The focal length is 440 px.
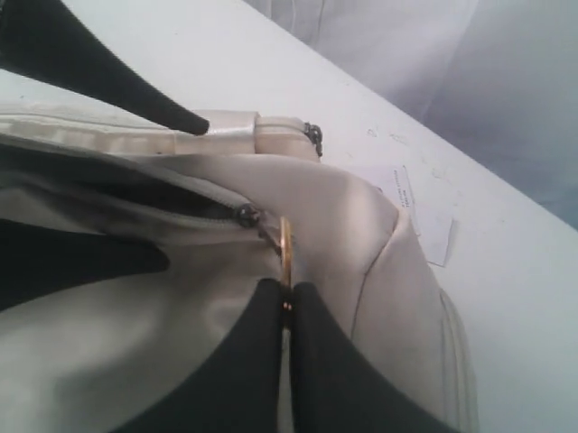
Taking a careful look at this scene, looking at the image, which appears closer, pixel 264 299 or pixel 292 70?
pixel 264 299

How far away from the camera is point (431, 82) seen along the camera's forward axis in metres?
0.494

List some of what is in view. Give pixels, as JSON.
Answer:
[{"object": "pull ring", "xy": [284, 242]}]

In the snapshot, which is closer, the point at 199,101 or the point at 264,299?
the point at 264,299

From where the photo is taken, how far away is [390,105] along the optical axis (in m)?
0.427

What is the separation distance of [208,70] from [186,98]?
0.128 ft

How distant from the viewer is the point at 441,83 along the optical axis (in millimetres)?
485

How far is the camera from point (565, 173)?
1.412 feet

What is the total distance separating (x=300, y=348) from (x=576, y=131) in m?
0.407

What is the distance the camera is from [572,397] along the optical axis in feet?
1.051

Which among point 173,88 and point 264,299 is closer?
point 264,299

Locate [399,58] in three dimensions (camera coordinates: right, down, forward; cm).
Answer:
(12.8, -15.9, 51.2)

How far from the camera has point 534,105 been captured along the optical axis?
0.413 metres

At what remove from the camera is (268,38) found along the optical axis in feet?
1.511

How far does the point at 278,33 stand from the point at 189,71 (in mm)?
103

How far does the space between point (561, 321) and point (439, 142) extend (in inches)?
6.84

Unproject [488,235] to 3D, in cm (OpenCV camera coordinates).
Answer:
(16.5, 3.2, 36.9)

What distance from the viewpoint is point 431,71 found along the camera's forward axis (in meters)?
0.488
